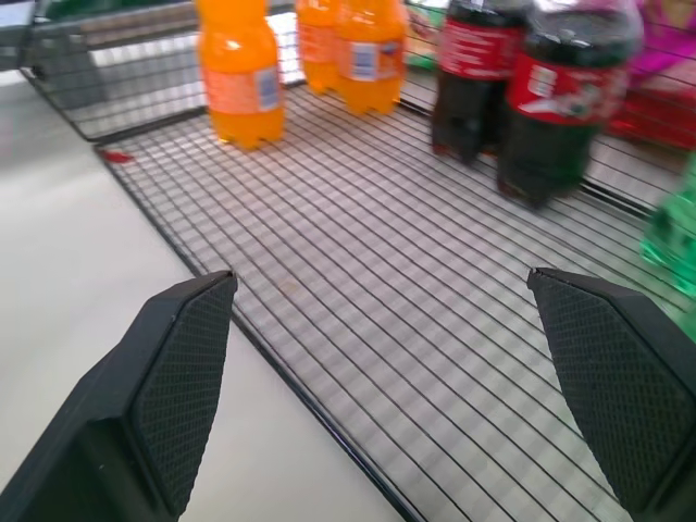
<question>Tell me how far into the scene the surface at (650,152) sits, measured from the camera. Use inches. Reply in plain English.</question>
<answer>Around 13.8in.</answer>
<question>In terms of depth, which comes first from the camera: the surface at (591,69) or the surface at (348,499)? Reply in plain English.</question>
<answer>The surface at (348,499) sits closer.</answer>
<question>In the actual world, the surface at (293,355) is how far from the surface at (334,44)? Use inches. Reply in plain English.</question>
<answer>Just about 12.1in.</answer>
<question>Distance of the surface at (448,248) from camera < 16in? Reply YES or NO.</question>
<answer>YES.</answer>
